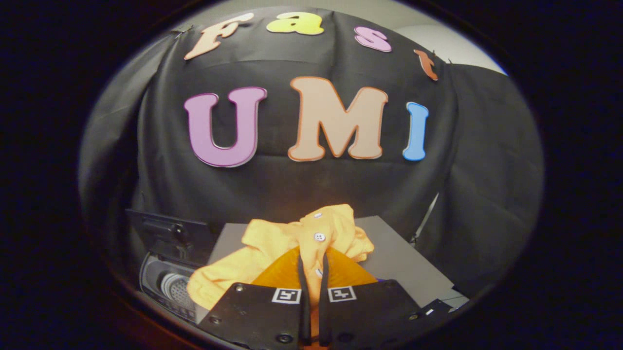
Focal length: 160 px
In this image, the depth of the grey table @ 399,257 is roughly 0.223 meters.
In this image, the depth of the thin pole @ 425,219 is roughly 0.863 meters.
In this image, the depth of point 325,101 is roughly 0.427 meters.
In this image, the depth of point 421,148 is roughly 0.570 meters.
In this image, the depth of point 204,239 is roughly 0.308 meters.
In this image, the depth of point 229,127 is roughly 0.425 meters.
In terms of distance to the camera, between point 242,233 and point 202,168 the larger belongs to point 202,168.
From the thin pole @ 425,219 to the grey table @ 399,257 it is 0.881 meters.
